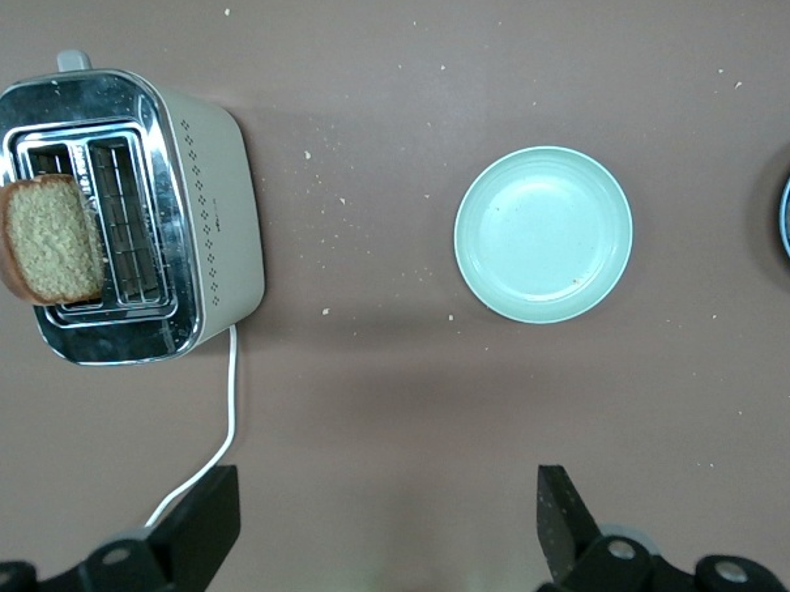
If the photo were rotated a quarter turn counterclockwise, would the toaster end up nearer the bottom or top?
=> Bottom.
To shove the toaster toward the middle of the image, which side of it do you press on, right or left?
=> Left.
